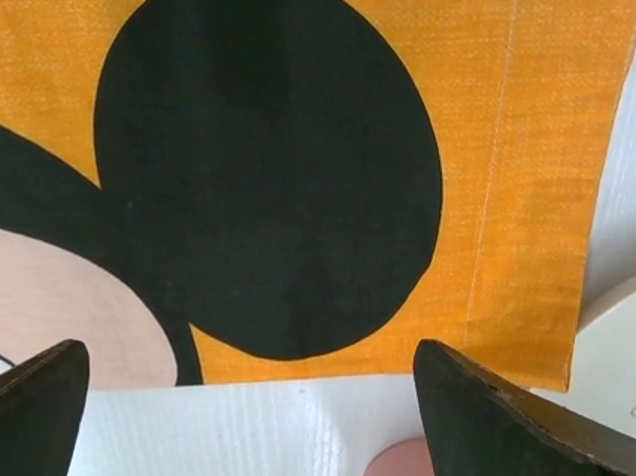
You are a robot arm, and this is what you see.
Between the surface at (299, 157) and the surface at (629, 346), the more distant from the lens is the surface at (629, 346).
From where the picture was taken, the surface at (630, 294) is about 263 mm away.
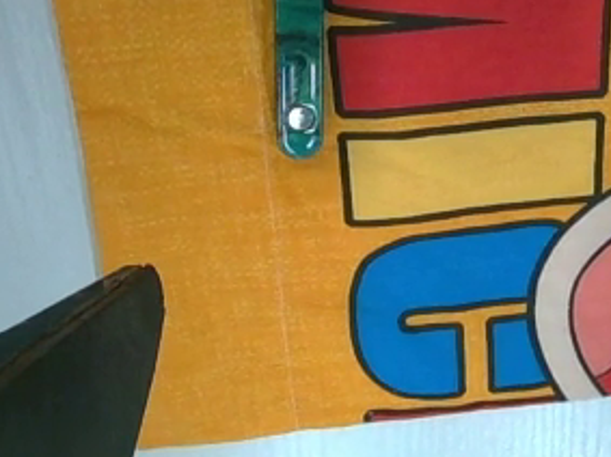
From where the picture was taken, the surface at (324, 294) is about 245 mm away.
